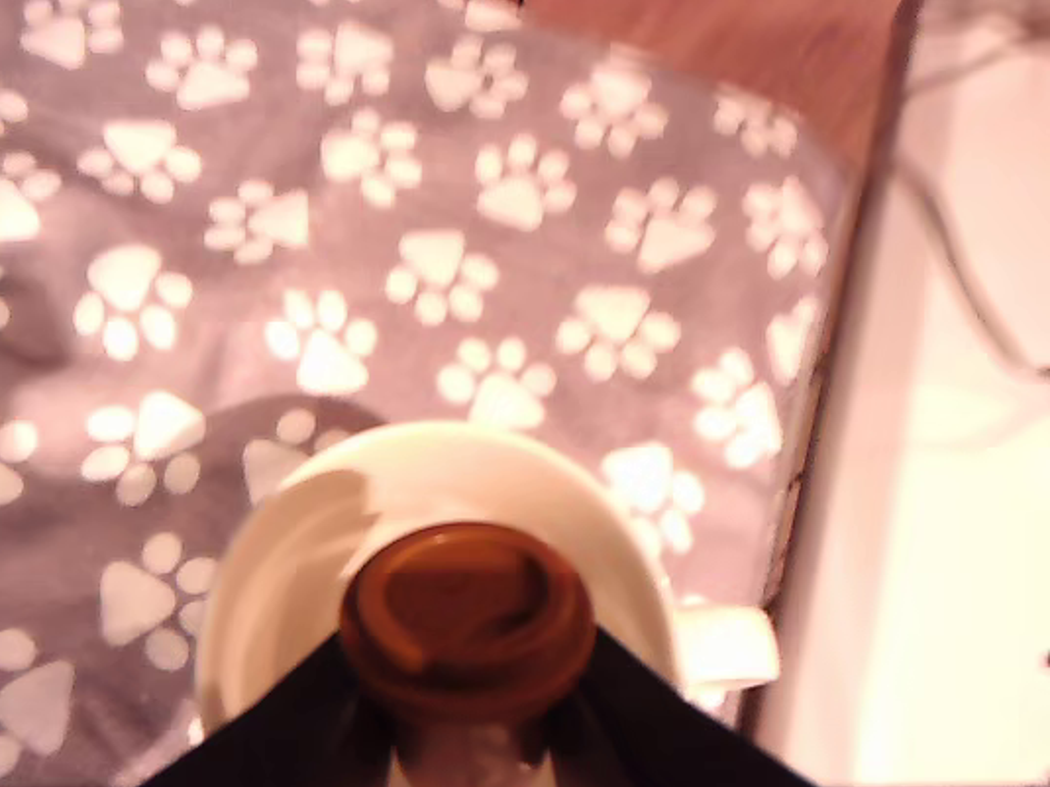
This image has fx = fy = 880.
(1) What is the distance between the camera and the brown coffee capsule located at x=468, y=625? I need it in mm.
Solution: 102
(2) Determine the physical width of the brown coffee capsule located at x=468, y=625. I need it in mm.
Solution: 27
